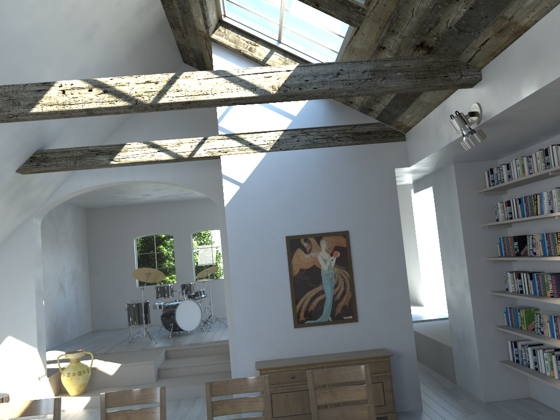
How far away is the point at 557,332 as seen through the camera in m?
4.62

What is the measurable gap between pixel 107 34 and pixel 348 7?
263 centimetres

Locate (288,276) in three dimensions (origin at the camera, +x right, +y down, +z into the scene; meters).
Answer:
(0.10, 0.77, 5.56)

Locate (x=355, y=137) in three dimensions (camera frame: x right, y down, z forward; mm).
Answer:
(896, -863, 5778)

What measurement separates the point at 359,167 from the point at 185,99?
2.64 metres

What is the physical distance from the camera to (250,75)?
3.75 meters

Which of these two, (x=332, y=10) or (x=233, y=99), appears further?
(x=332, y=10)

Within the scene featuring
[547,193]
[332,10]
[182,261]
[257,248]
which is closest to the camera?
[332,10]

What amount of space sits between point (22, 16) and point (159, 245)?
848 centimetres

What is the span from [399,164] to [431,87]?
1.90m

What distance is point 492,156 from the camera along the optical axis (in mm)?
5546

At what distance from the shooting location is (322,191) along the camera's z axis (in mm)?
5677

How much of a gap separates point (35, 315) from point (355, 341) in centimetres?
433

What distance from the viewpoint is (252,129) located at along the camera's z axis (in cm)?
571

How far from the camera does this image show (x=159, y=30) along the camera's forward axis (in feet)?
19.2

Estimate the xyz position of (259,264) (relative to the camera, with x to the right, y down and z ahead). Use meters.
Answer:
(-0.24, 0.62, 5.56)

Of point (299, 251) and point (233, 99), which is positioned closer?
point (233, 99)

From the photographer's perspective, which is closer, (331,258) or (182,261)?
(331,258)

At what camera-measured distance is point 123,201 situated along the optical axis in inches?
439

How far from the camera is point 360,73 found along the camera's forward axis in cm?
379

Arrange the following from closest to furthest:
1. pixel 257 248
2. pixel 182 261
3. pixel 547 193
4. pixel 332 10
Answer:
1. pixel 332 10
2. pixel 547 193
3. pixel 257 248
4. pixel 182 261

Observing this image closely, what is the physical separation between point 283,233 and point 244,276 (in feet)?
2.17

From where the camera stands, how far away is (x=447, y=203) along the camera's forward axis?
19.9 ft
